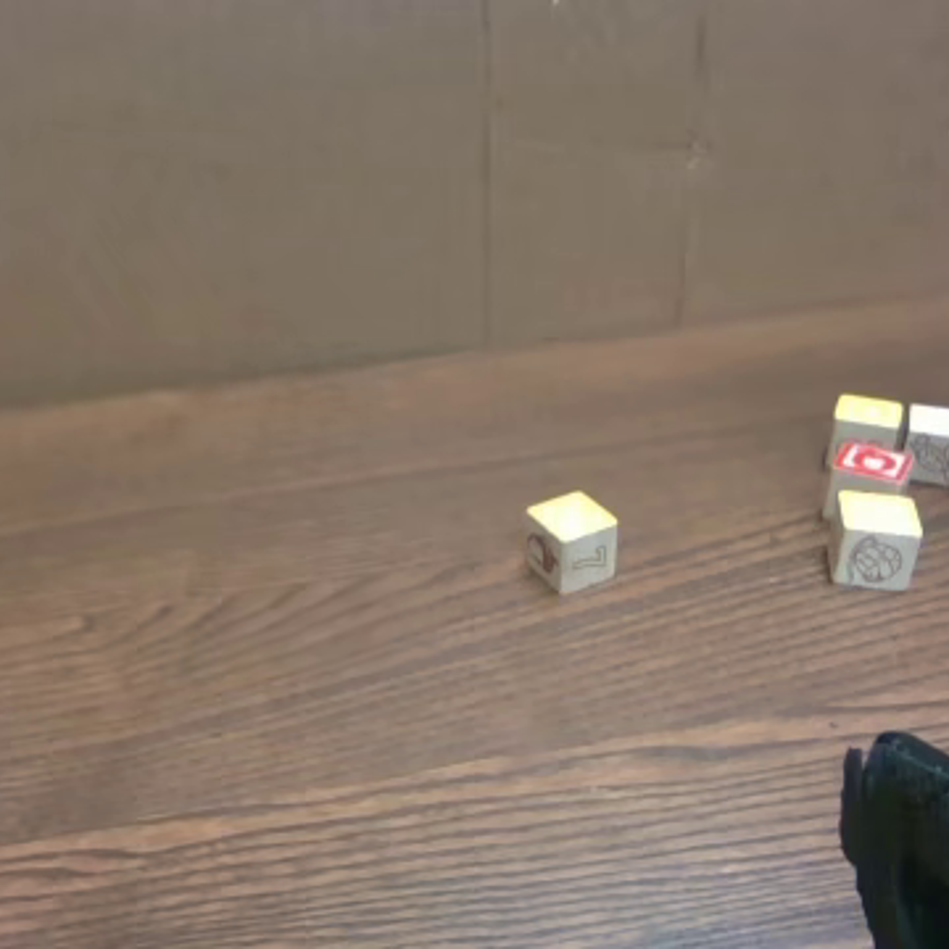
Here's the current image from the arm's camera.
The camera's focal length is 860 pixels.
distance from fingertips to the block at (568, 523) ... 293 millimeters.
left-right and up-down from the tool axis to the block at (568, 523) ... 77 millimeters to the right and 112 millimeters down.
